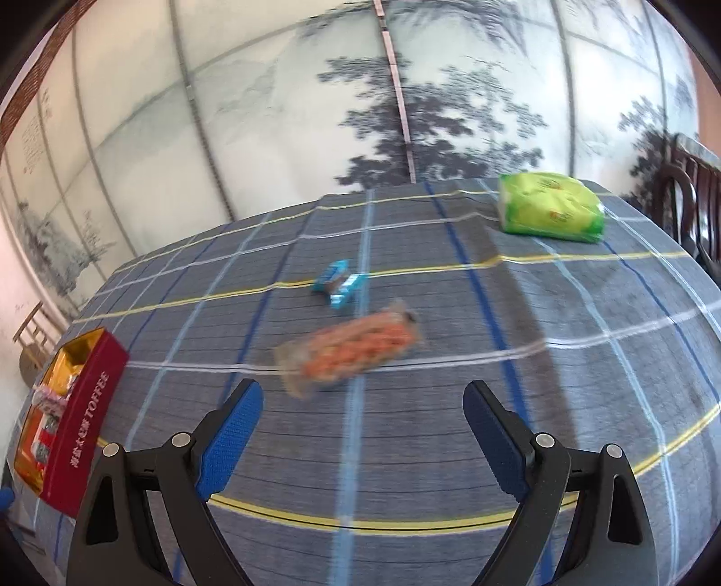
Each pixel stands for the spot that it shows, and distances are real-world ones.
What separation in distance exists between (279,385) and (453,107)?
2.146ft

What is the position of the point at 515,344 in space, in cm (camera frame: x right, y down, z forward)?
(11.3, 2.9, 18.1)

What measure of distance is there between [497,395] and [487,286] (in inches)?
4.40

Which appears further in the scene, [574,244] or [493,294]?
[574,244]

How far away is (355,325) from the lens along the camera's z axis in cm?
20.5

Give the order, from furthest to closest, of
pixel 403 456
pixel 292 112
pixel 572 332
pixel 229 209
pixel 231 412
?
pixel 229 209 → pixel 292 112 → pixel 572 332 → pixel 403 456 → pixel 231 412

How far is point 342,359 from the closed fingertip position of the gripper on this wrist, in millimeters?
56

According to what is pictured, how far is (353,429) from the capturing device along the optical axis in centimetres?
16.2

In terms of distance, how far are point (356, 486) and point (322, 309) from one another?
0.531 feet

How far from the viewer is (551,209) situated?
9.84 inches

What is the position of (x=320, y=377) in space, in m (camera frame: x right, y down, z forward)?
(-0.027, 0.047, 0.177)

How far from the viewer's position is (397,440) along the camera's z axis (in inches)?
5.92

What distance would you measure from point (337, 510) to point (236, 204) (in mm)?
764

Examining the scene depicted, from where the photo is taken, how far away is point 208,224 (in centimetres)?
72.3

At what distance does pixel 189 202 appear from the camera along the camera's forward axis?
2.197 feet

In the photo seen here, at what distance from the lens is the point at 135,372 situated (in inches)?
9.40

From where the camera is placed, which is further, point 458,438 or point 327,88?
point 327,88

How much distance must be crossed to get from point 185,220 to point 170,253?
0.256 m

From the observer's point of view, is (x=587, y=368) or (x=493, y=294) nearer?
(x=587, y=368)

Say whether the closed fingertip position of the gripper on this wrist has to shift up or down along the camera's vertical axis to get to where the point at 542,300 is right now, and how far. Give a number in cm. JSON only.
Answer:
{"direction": "up", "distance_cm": 4.1}

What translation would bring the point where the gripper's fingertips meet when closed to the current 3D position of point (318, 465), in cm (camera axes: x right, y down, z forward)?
(-2.7, 6.0, 1.6)

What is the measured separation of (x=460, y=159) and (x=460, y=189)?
0.229 metres

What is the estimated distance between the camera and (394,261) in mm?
294

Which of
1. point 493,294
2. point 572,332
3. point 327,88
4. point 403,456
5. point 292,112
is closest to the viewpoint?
point 403,456

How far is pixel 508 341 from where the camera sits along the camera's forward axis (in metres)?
0.185

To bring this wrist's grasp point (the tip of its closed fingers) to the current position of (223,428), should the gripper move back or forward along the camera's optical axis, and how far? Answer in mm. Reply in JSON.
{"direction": "back", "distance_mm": 56}

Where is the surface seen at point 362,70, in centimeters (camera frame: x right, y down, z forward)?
(0.1, -51.5, 44.4)
